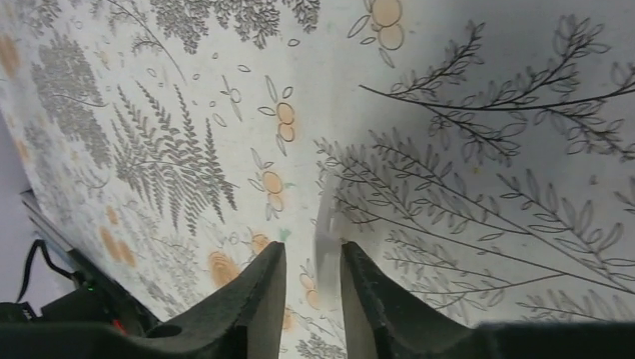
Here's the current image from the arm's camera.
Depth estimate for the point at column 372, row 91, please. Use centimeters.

around 14.1 cm

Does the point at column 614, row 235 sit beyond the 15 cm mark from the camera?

no

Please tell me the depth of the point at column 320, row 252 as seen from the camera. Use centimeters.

around 19.1 cm

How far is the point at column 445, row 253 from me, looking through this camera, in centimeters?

around 14.4 cm

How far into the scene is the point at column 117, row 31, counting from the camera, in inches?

around 9.7 in

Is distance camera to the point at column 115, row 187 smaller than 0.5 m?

yes

